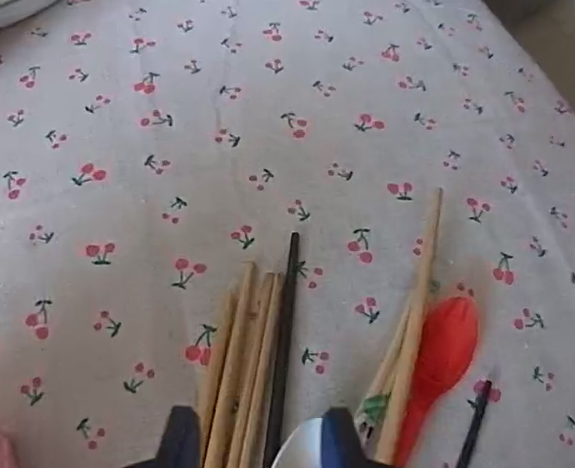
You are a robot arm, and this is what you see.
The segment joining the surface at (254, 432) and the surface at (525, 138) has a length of 0.232 m.
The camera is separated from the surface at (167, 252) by 0.227 m.
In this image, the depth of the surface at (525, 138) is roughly 0.288 m.
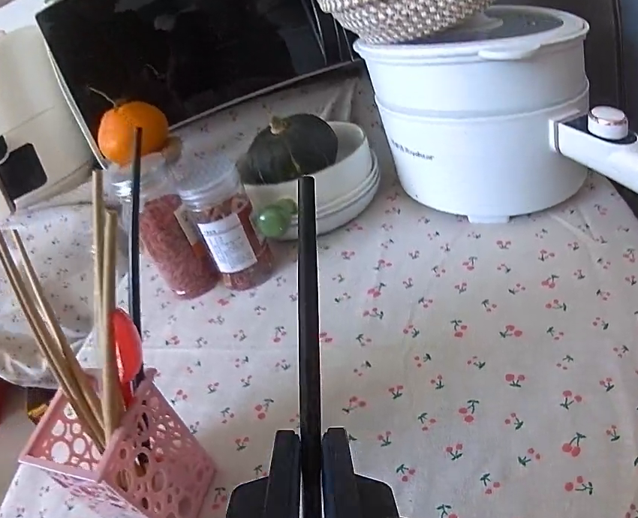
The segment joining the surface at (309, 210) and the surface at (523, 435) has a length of 0.203 m.
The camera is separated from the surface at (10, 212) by 0.570 m.
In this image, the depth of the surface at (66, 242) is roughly 0.617 m.
